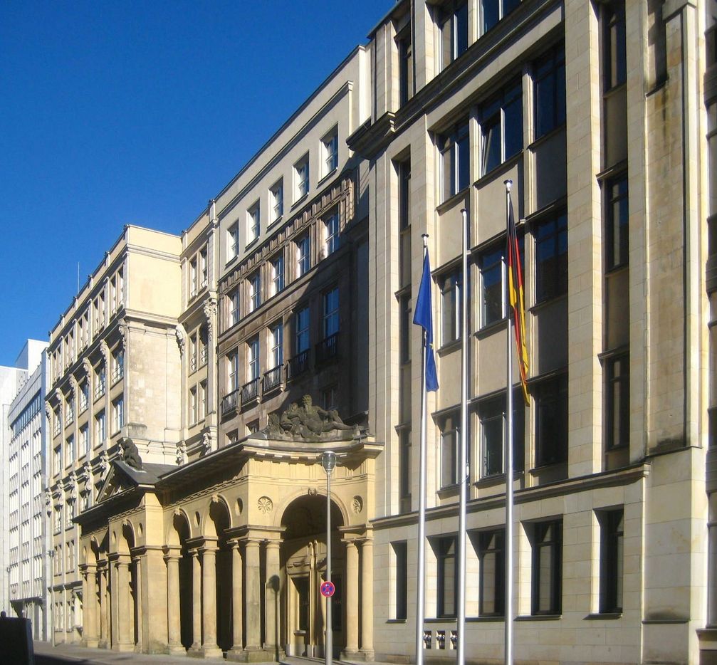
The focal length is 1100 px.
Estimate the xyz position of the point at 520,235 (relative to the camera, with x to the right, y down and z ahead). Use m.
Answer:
(4.22, -2.53, 28.66)

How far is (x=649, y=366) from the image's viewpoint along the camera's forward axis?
2330cm

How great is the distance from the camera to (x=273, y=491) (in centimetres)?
3681

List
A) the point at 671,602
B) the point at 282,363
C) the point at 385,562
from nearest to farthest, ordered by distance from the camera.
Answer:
1. the point at 671,602
2. the point at 385,562
3. the point at 282,363

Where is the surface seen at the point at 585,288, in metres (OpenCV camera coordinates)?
(5.28, -1.04, 25.62)

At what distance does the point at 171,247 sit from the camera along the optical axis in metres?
63.7

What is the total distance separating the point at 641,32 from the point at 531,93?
4716 millimetres

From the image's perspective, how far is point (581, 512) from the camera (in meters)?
25.0

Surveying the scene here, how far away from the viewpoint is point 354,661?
3366 centimetres

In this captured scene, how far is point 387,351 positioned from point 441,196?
5.09 meters

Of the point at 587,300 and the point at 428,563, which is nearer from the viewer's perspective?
the point at 587,300

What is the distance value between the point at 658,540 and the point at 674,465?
158 centimetres

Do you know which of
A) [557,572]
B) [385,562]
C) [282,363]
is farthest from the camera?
[282,363]

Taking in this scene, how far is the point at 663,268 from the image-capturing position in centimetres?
2330

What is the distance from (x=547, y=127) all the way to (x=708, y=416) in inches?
377

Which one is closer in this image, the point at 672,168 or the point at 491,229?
the point at 672,168

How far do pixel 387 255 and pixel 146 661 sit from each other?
709 inches

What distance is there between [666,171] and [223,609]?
3024cm

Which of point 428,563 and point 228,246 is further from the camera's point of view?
point 228,246

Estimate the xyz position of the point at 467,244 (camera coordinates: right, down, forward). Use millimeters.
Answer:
(2660, -2147, 26891)

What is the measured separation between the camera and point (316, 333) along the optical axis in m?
43.1

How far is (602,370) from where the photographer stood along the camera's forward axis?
2522 centimetres

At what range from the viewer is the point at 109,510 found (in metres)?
53.6
